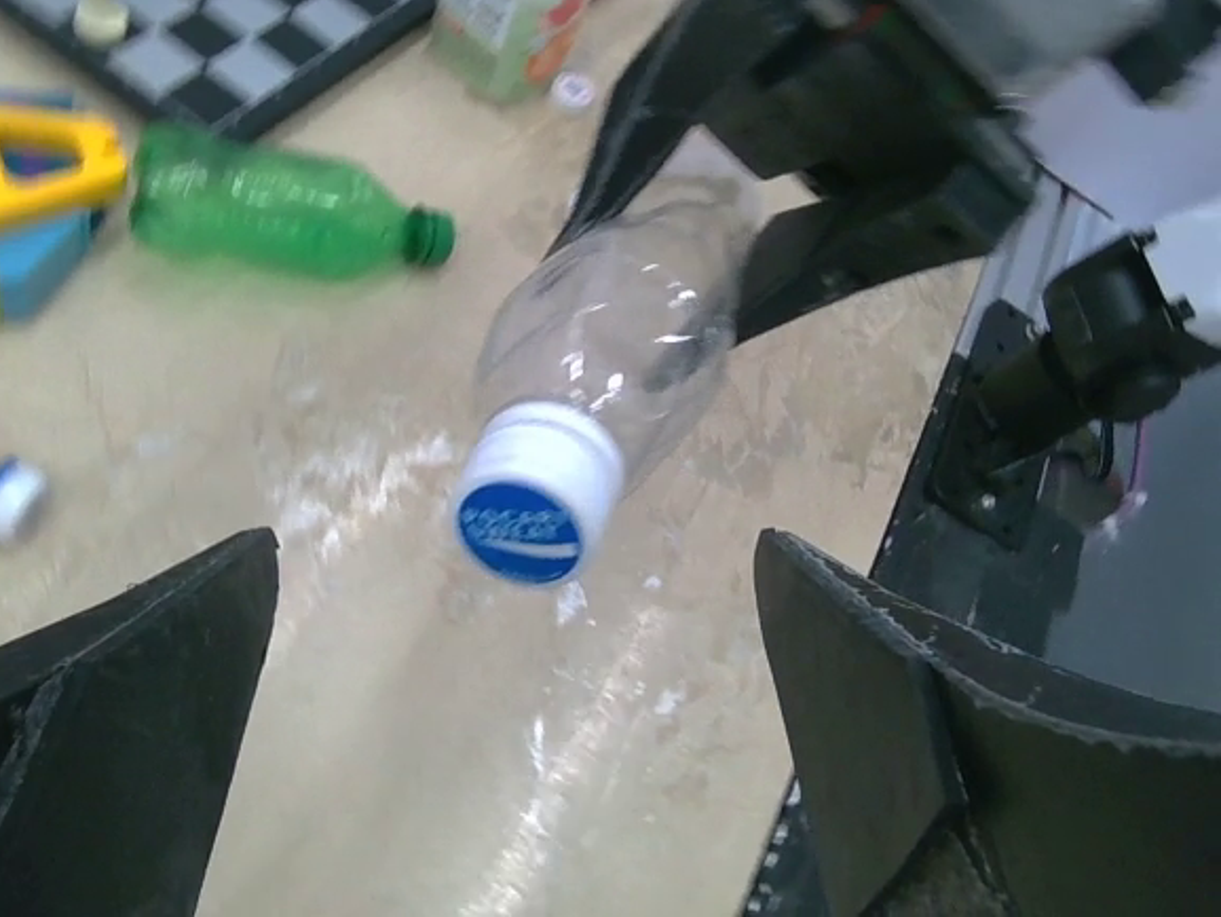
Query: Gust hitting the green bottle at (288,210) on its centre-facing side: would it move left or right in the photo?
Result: Left
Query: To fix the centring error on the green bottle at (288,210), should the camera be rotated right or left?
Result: Left
